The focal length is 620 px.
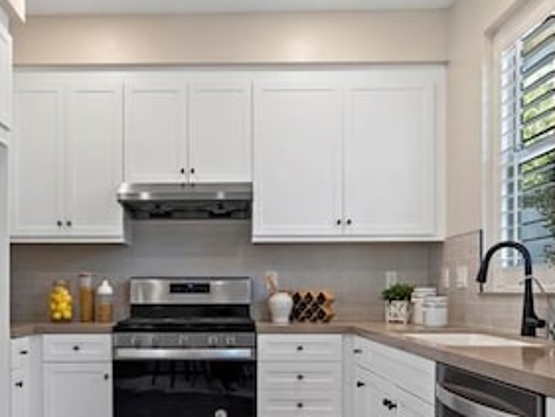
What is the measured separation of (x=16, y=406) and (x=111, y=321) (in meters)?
0.90

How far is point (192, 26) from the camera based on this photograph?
147 inches

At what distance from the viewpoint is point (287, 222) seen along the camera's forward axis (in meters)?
3.68

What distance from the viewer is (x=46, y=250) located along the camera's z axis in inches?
150

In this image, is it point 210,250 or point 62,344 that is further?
point 210,250

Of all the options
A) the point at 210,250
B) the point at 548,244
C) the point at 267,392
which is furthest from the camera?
the point at 210,250

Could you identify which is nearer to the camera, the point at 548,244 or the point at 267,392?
the point at 548,244

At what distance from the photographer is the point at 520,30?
314 centimetres

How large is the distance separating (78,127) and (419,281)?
7.59 ft

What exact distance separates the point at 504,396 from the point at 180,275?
8.55 feet

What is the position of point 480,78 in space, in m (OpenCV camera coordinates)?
(1.03, -0.65, 3.42)

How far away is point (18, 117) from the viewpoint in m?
3.61

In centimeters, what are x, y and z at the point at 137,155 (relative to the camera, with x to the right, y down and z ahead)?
(-83, -30, 363)

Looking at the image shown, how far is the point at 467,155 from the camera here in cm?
352

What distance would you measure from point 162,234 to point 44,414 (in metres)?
1.33

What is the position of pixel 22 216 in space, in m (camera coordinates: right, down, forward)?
(-1.51, 0.05, 3.54)

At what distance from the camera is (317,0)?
12.1 feet

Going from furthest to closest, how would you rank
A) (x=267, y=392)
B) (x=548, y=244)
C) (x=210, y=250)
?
(x=210, y=250), (x=267, y=392), (x=548, y=244)

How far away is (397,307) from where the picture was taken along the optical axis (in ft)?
12.1

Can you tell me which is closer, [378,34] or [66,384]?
[66,384]

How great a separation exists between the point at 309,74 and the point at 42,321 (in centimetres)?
223

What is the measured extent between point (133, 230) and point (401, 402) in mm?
2105

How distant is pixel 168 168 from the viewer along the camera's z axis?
363cm
